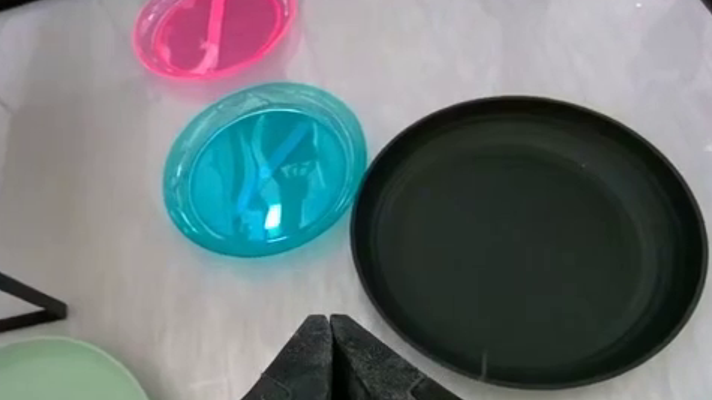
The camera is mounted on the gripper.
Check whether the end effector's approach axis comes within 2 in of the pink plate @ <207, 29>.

Nope.

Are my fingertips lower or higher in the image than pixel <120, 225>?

Lower.

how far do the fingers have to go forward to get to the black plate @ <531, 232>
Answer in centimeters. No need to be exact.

~20 cm.

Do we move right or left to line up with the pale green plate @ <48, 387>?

Left.

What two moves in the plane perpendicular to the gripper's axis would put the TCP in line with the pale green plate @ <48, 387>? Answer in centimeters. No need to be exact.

Left: 18 cm and down: 14 cm.

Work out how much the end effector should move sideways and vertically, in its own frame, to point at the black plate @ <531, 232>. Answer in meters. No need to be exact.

Right: 0.14 m and down: 0.03 m.

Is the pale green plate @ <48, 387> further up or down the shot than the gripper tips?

Down.

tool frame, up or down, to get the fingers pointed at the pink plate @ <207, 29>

Up.

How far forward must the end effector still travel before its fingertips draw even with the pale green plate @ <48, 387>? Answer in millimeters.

~182 mm.

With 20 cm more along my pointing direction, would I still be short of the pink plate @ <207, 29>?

Yep.

